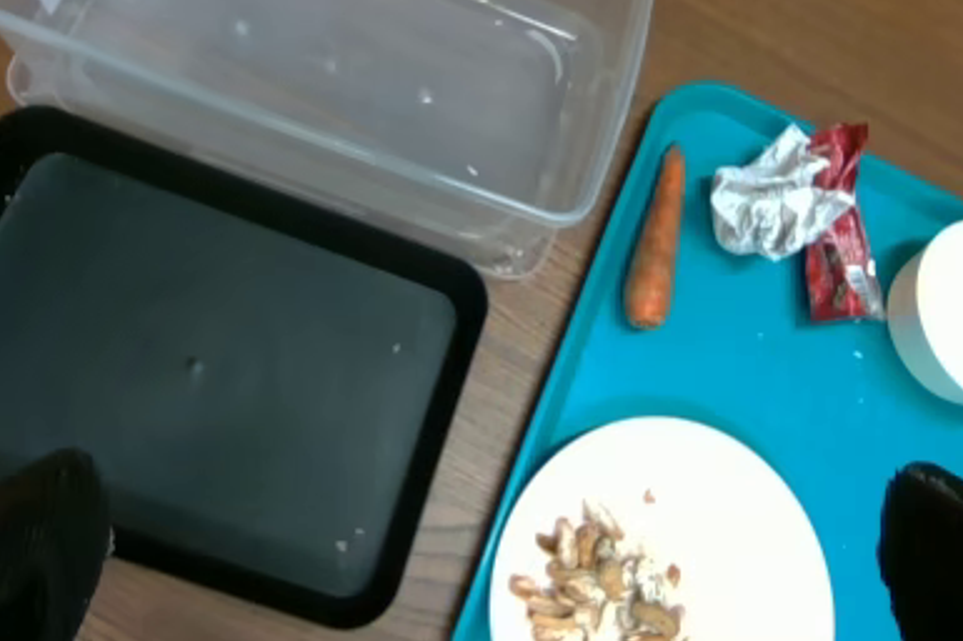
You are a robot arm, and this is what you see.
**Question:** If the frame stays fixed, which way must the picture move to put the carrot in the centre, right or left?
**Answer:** Left.

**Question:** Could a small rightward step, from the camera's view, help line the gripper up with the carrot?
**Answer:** Yes.

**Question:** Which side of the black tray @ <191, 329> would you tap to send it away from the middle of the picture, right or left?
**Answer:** Right.

